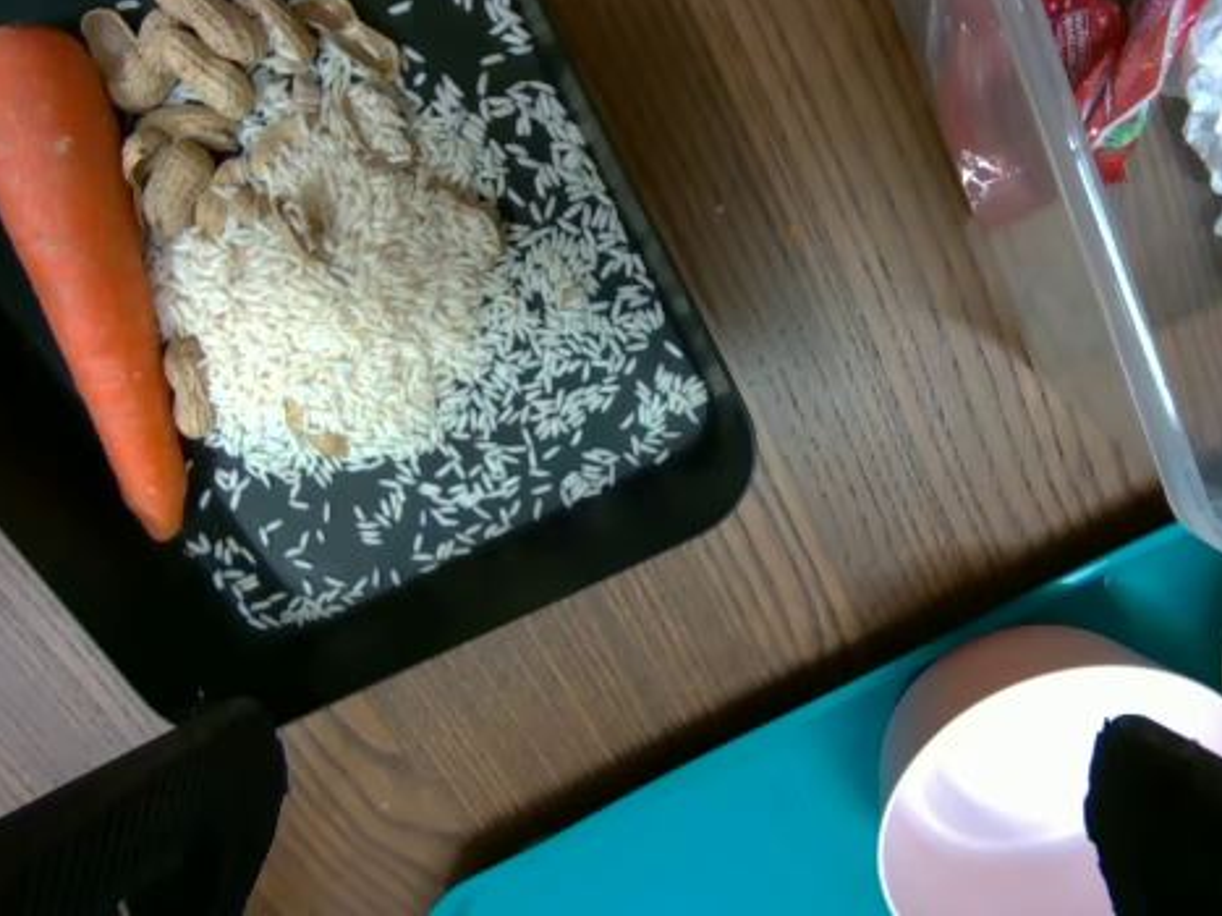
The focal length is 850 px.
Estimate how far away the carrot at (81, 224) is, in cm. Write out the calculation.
Real size: about 12.0 cm
Edges: (2, 26), (184, 483)
Size in the image = sqrt((184 - 2)^2 + (483 - 26)^2) = 492 px
Distance from the camera = focal length * real size / size in the image = 850 * 12.0 / 492 = 20.7 cm
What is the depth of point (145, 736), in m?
0.289
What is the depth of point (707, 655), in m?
0.286
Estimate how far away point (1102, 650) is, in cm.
25.0
